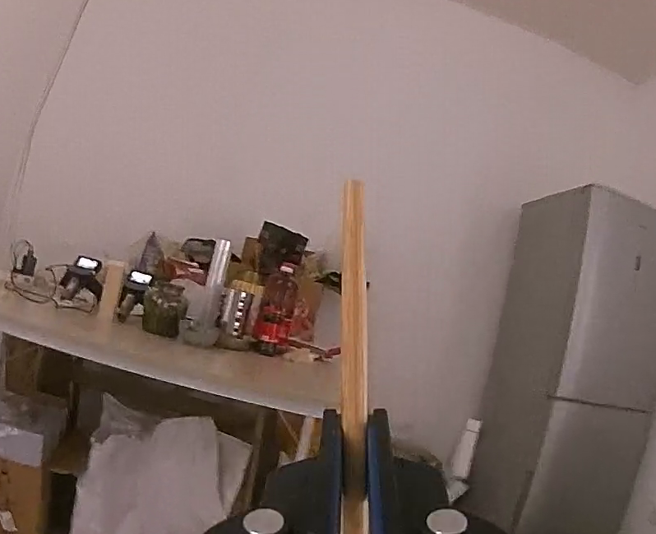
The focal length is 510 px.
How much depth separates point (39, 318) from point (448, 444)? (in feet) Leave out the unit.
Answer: 4.1
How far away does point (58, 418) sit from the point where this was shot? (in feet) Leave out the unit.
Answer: 4.3
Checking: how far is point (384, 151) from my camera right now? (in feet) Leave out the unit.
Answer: 7.9
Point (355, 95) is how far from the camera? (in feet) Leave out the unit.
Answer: 8.0
